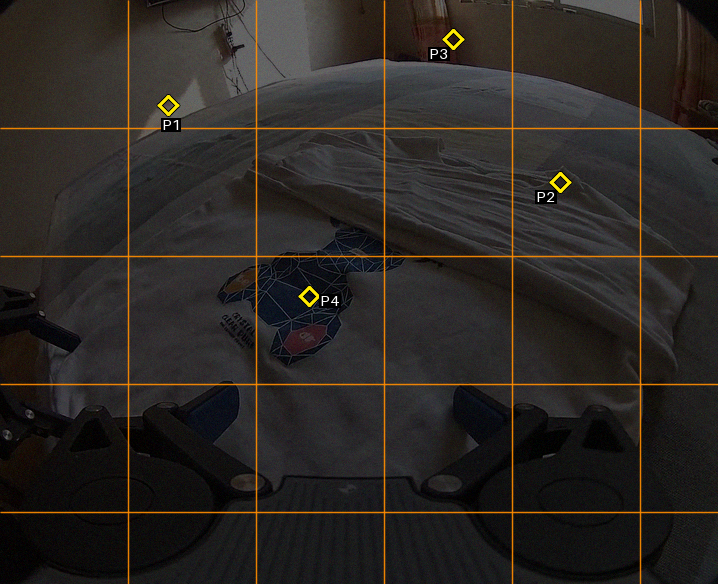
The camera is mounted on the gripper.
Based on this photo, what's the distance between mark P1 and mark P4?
70.4 in.
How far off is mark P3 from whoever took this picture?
68.8 in.
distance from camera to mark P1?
52.3 in.
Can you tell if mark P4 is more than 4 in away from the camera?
Yes.
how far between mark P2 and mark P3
95.8 in.
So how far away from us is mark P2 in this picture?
10.0 in.
